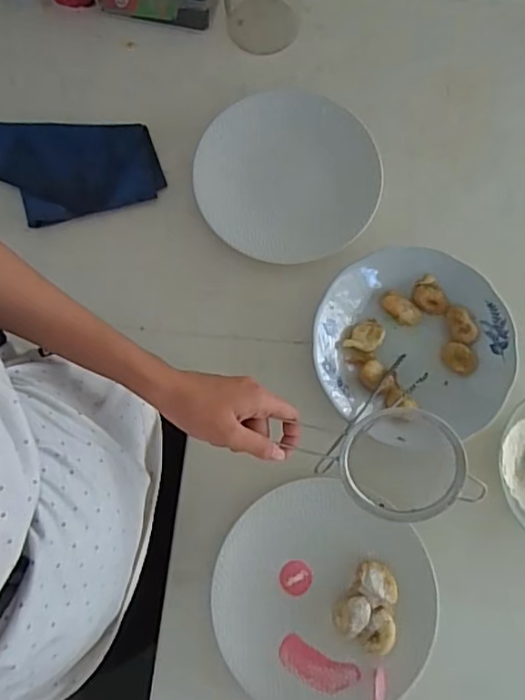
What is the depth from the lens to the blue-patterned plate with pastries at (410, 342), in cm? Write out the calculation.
Edges: (311, 343), (517, 343)
Actual size parallel to the image plane ~ 20.7 cm
Apparent size = 517 - 311 = 206 px
Focal length ~ 570 px
Distance from the camera = focal length * actual size / apparent size = 570 * 20.7 / 206 = 57.3 cm
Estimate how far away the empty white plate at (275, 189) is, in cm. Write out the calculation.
Edges: (192, 178), (383, 178)
Actual size parallel to the image plane ~ 20.7 cm
Apparent size = 383 - 192 = 191 px
Distance from the camera = focal length * actual size / apparent size = 570 * 20.7 / 191 = 61.8 cm
